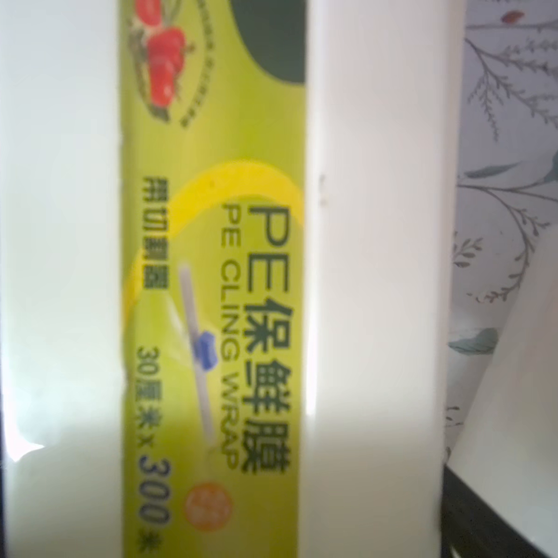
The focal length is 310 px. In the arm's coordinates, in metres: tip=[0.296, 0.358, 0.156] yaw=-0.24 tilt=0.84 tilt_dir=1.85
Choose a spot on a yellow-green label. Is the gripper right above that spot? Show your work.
Yellow-green label: at (212, 56)
Where the gripper would land: (252, 452)
Offset right in the image ≈ 0.025 m, after correcting for the viewing angle (in raw pixels, the point is left of the landing spot)
Offset up in the image ≈ 0.071 m
Image right, in the arm's axes = (cos(yaw), sin(yaw)) = (cos(-0.24), sin(-0.24)) = (0.971, -0.238)
Image up, in the arm's axes = (-sin(yaw), cos(yaw)) = (0.238, 0.971)
Move = offset right · image right + offset up · image up = 0.025 · (0.971, -0.238) + 0.071 · (0.238, 0.971) = (0.041, 0.063) m
Target = tip + move = (0.296, 0.358) + (0.041, 0.063) = (0.337, 0.421) m
Length of the move = √(0.041² + 0.063²) = 0.075 m
Lined up (within 0.02 m)? 0.075 ≥ 0.02, so no
